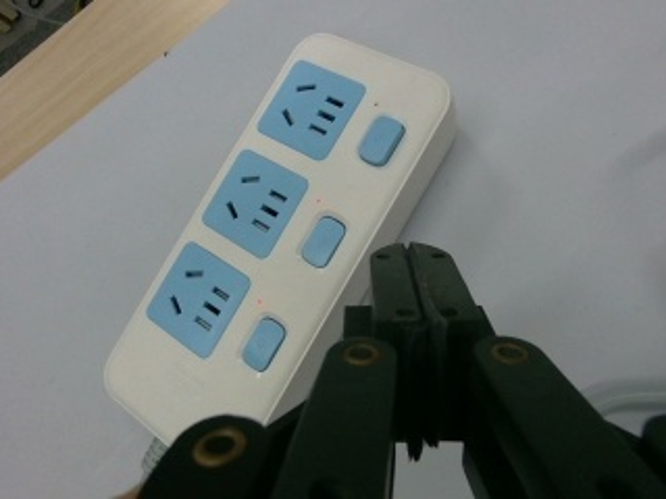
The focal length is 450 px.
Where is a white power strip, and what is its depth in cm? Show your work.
Location: (331, 163)
Endpoints: (169, 442), (391, 58)
Apparent span = sqrt((391 - 169)^2 + (442 - 58)^2) = 444 px
True span: about 16.2 cm
Distance from the camera = focal length * true span / apparent span = 450 * 16.2 / 444 = 16.4 cm
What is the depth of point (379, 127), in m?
0.163
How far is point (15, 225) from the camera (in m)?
0.238
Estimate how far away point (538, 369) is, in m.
0.068
